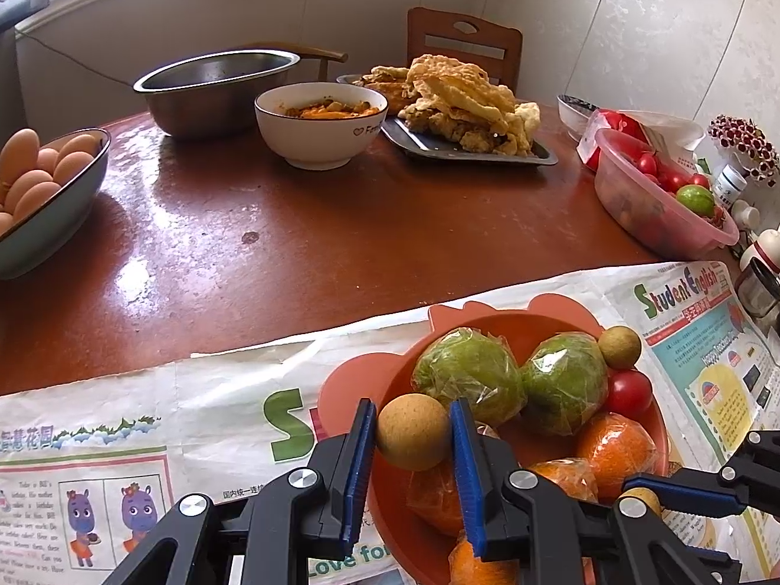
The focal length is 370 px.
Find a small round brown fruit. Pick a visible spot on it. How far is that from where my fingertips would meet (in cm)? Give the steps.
Where the fingertips would meet: at (410, 420), depth ≈ 13.1 cm
Small round brown fruit: at (412, 438), depth ≈ 10.8 cm
Forward = object depth − fingertip depth = 10.8 − 13.1 = -2.3 cm
Right of the fingertips ≈ 0.1 cm
Down from the fingertips ≈ 0.0 cm
Straight-line distance = √(forward² + right² + down²) = √((-2.3)² + 0.1² + 0.0²) = 2.3 cm
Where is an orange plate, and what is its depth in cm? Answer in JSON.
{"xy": [380, 377], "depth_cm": 14.6}
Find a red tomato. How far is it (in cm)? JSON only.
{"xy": [629, 388], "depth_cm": 15.5}
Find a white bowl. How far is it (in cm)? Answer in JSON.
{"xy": [308, 143], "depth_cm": 24.5}
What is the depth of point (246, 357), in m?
0.159
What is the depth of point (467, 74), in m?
0.320
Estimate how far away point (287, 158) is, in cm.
27.0
